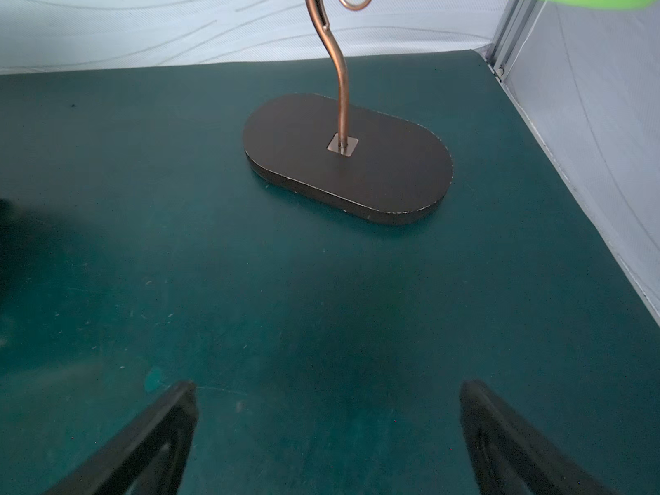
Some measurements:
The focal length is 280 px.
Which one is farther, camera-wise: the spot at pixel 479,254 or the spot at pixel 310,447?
the spot at pixel 479,254
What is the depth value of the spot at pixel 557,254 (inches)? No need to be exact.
~10 in
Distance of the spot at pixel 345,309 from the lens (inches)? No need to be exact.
~9 in
